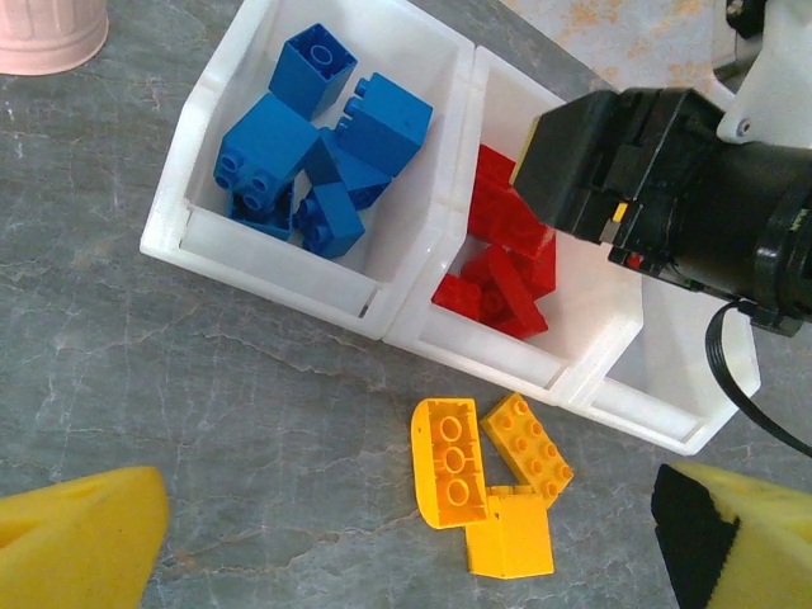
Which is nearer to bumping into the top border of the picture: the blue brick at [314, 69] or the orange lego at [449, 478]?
The blue brick.

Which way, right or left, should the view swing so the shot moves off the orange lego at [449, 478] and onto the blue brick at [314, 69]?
Left.

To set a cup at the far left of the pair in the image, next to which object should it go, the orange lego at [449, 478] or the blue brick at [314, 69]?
The blue brick.

